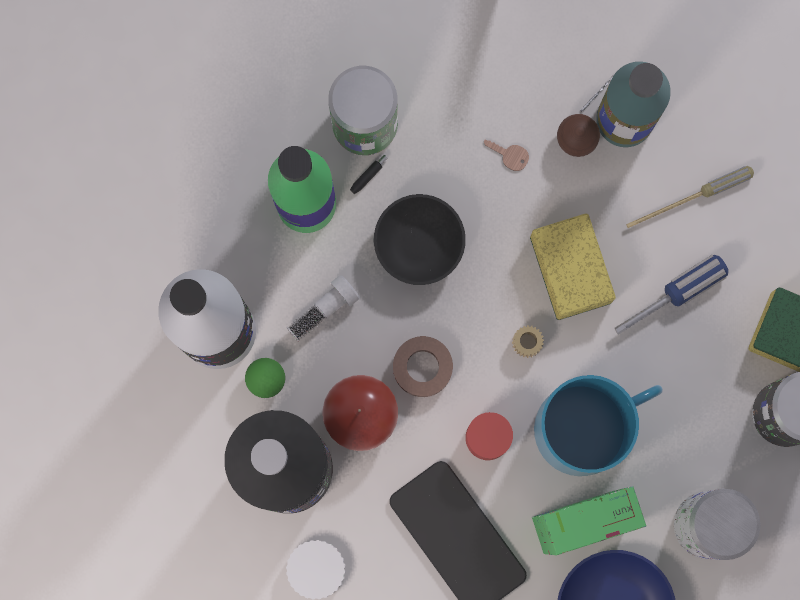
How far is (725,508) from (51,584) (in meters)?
0.66

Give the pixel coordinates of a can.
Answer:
(363,110)

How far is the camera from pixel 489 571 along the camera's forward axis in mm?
2053

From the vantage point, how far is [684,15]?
6.969 ft

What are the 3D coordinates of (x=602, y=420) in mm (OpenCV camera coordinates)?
(200, 119, 2074)

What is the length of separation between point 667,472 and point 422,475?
0.24 metres

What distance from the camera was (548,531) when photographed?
74.62 inches

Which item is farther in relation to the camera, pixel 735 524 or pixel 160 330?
pixel 160 330

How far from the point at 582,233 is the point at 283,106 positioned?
0.33m

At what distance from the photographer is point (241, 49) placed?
212.1cm

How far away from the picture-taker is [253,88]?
2.12 m

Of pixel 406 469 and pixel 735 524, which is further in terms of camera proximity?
pixel 406 469

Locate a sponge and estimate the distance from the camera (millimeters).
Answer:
(572, 266), 2054 millimeters

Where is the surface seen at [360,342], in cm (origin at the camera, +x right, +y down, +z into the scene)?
(-3.9, 4.2, 208.7)

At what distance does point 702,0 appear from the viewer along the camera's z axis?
6.975 feet

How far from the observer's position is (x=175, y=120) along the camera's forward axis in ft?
6.93

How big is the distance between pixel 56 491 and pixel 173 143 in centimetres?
36.6

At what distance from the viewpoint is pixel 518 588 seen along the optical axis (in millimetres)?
2059
